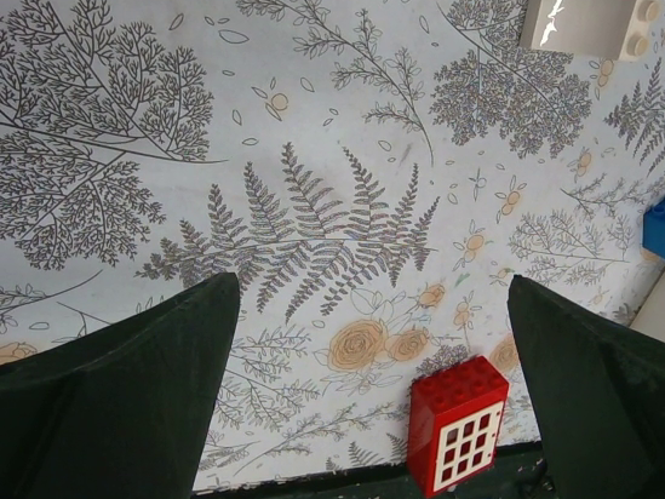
Would the red block go between two walls 20 cm apart? Answer yes or no.
yes
